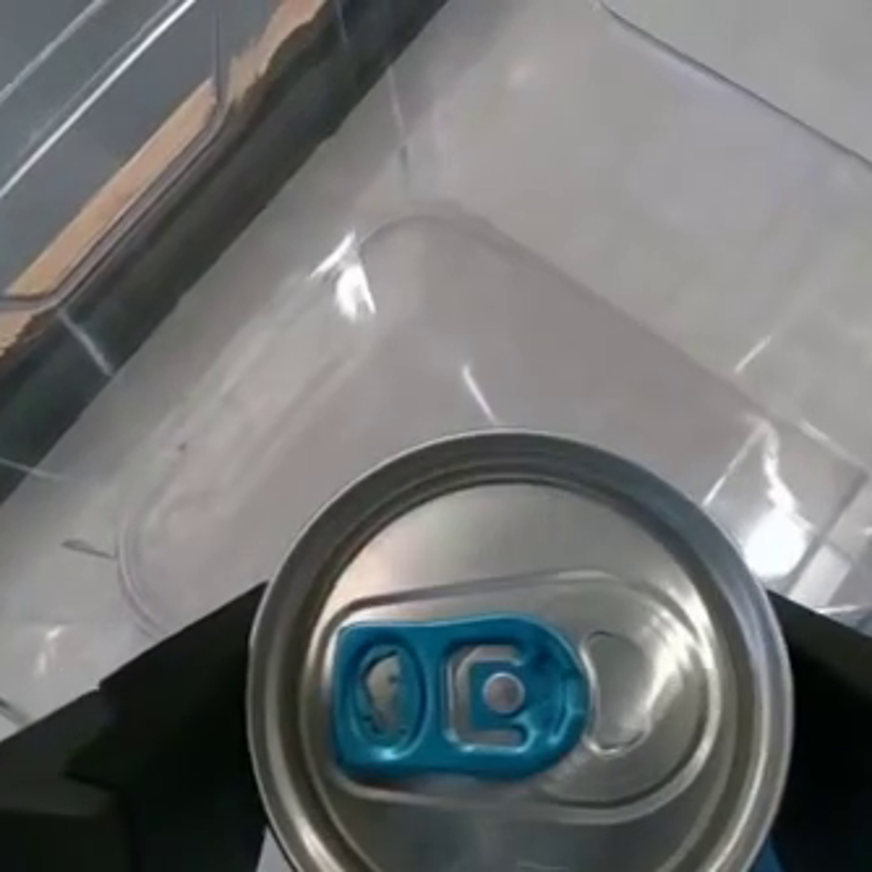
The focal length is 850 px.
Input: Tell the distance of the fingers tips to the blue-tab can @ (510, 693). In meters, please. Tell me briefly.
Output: Distance from the fingertips to the blue-tab can @ (510, 693): 0.035 m.
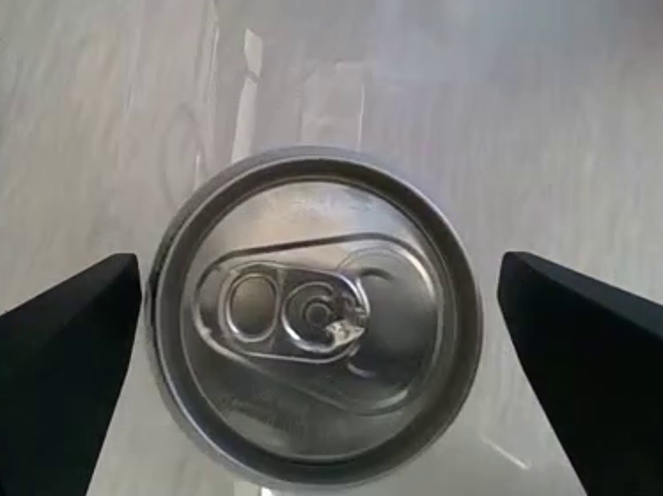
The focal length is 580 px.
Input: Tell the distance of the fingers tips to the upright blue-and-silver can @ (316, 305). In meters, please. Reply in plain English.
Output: Distance from the fingertips to the upright blue-and-silver can @ (316, 305): 0.019 m.
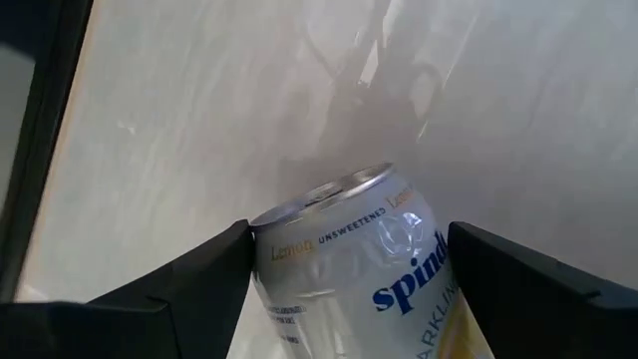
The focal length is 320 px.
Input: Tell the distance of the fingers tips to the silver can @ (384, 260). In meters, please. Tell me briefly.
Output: Distance from the fingertips to the silver can @ (384, 260): 0.023 m.
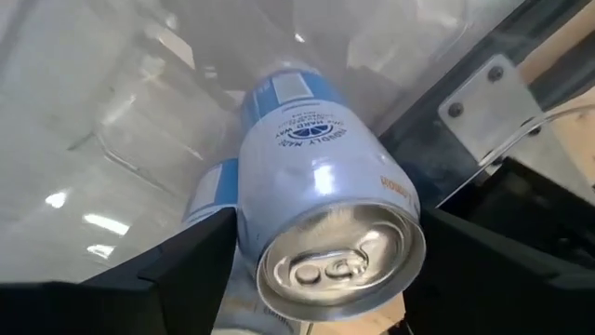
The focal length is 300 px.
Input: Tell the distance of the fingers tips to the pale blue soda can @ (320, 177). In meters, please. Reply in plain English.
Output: Distance from the fingertips to the pale blue soda can @ (320, 177): 0.028 m.
